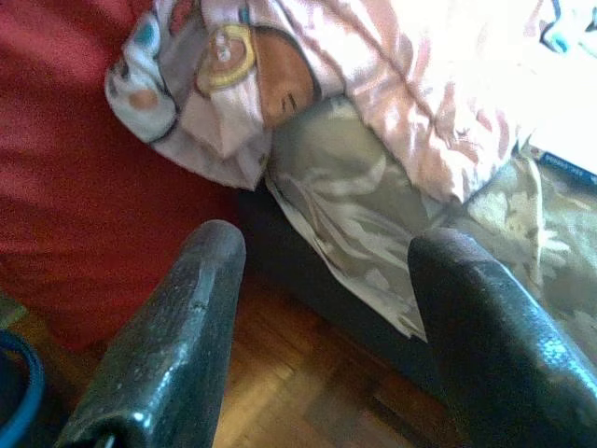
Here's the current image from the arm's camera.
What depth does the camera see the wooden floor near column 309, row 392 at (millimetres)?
622 millimetres
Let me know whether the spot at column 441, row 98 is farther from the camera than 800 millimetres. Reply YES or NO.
NO
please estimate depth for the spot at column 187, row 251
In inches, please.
3.2 inches
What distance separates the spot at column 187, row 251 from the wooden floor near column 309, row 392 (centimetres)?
60.8 centimetres
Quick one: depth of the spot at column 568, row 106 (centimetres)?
38.8 centimetres
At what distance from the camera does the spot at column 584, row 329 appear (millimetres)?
333 millimetres
